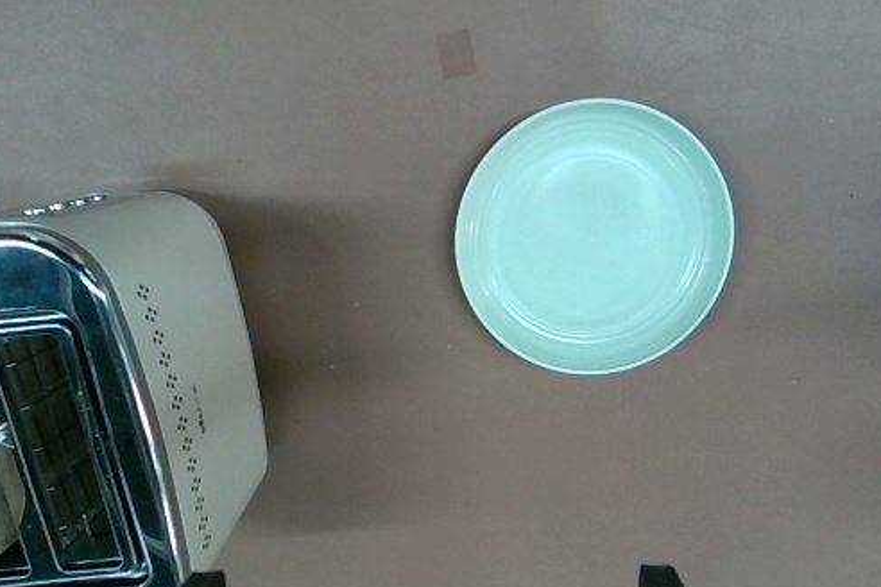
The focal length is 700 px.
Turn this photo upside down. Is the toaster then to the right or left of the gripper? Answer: right
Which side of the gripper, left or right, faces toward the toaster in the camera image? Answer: left
